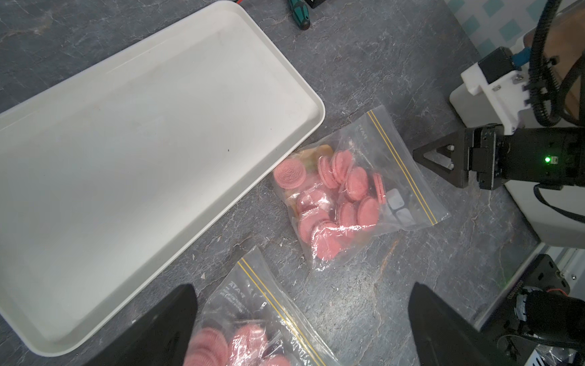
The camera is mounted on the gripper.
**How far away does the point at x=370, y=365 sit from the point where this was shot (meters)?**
0.297

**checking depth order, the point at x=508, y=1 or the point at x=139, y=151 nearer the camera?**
point at x=139, y=151

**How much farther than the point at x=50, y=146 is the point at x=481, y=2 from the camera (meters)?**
0.189

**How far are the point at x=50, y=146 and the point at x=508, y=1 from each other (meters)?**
0.781

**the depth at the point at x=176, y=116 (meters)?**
0.296

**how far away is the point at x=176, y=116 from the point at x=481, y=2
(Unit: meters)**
0.644

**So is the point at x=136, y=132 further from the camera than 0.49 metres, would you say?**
No.

